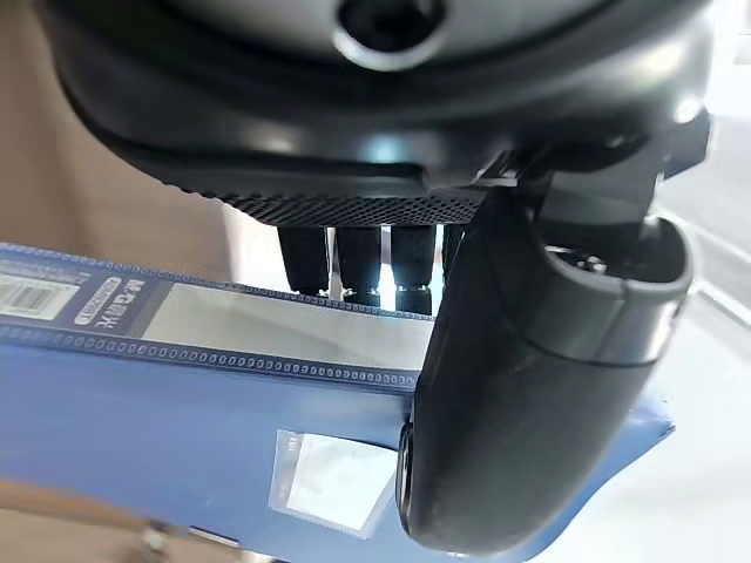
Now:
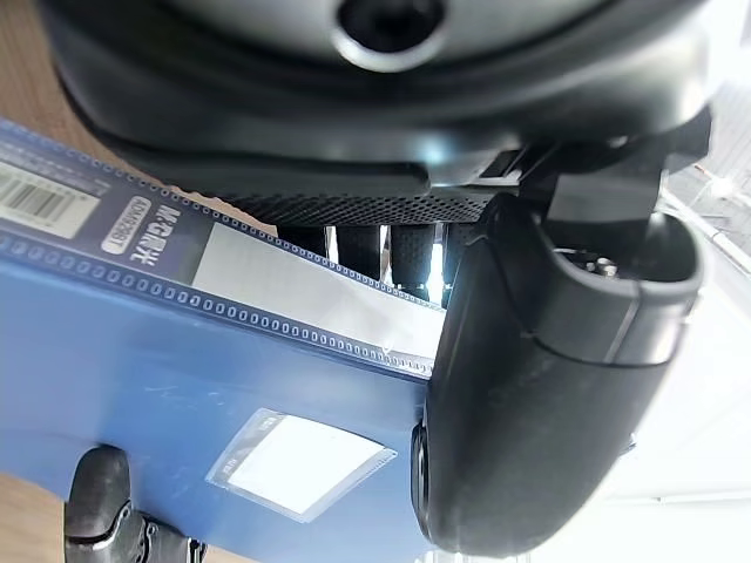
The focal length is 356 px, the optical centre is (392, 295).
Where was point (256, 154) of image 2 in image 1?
on the gripper
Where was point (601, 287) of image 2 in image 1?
moved
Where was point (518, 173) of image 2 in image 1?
on the gripper
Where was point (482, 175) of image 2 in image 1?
on the gripper
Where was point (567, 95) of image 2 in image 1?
on the gripper
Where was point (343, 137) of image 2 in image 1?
on the gripper
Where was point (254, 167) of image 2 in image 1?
on the gripper
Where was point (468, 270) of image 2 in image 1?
on the gripper
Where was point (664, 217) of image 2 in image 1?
on the gripper
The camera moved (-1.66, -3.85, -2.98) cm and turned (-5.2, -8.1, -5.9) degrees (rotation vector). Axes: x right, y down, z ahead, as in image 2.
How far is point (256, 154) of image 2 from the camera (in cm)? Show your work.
In image 1: it moves with the camera, so can't triangulate
Depth ≈ 5.5 cm
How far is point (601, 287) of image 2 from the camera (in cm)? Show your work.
In image 1: it moved, so can't triangulate
Depth ≈ 5.0 cm
